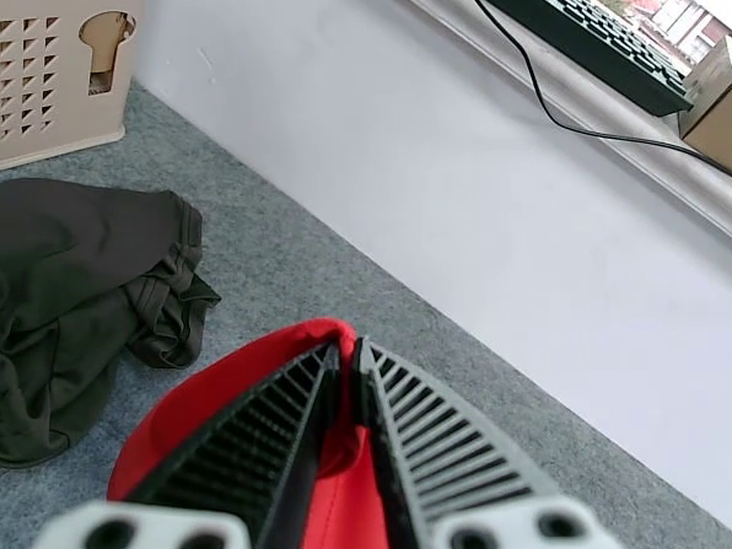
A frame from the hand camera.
Between pixel (566, 446) and pixel (154, 253), the one closer to the camera is pixel (154, 253).
Between pixel (475, 224) and pixel (81, 195), the one closer to the camera is pixel (81, 195).
Between pixel (720, 297) and pixel (656, 69), the one closer to the camera is pixel (656, 69).
The estimated depth of pixel (642, 190) from the camera is 426 millimetres.
Measured point to point, pixel (81, 195) and pixel (642, 190) are 422 millimetres apart.
The 3D distance between pixel (656, 69) and pixel (566, 446) comes to 344 millimetres.
